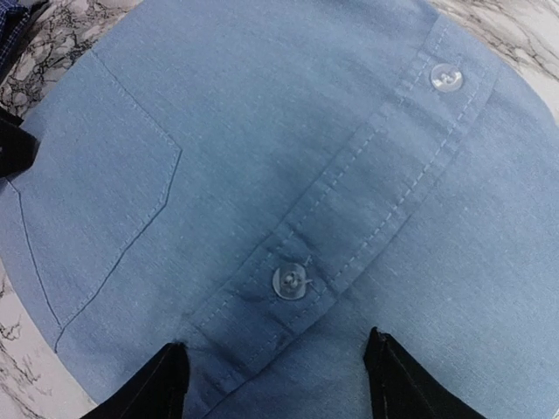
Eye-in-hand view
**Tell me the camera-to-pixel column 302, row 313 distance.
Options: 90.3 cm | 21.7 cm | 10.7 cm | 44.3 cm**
10.7 cm

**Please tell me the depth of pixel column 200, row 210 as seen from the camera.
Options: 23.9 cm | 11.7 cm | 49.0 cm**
11.7 cm

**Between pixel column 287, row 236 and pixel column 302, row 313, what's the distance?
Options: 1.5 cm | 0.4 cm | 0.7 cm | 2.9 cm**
2.9 cm

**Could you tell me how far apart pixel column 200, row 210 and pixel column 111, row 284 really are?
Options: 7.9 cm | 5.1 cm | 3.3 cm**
5.1 cm

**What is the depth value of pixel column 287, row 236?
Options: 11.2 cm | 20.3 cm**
11.2 cm

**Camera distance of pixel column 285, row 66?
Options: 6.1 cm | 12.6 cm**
12.6 cm

